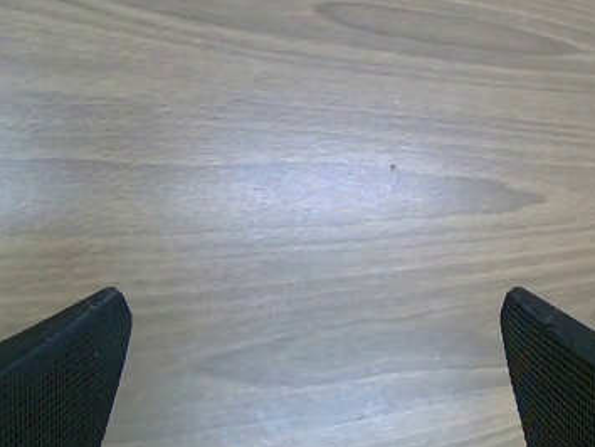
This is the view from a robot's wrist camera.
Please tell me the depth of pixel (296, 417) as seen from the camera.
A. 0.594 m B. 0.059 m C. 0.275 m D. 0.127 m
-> C
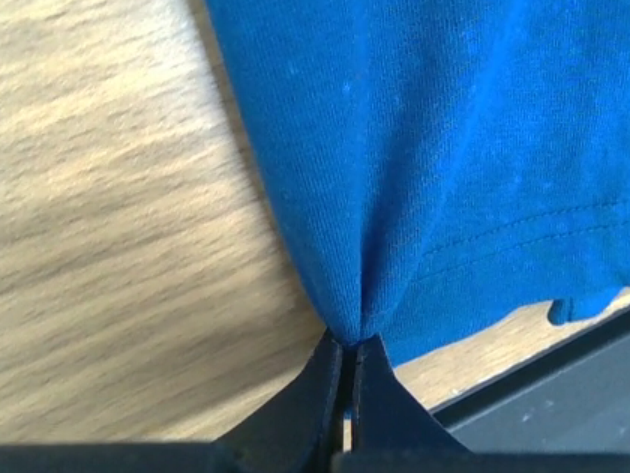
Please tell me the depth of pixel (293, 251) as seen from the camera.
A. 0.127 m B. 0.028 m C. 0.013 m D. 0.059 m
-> A
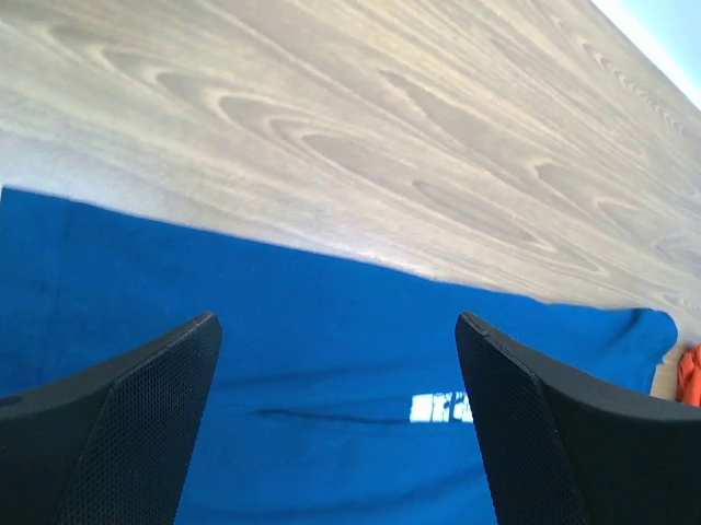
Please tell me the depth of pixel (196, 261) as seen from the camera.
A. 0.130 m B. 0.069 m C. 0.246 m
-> C
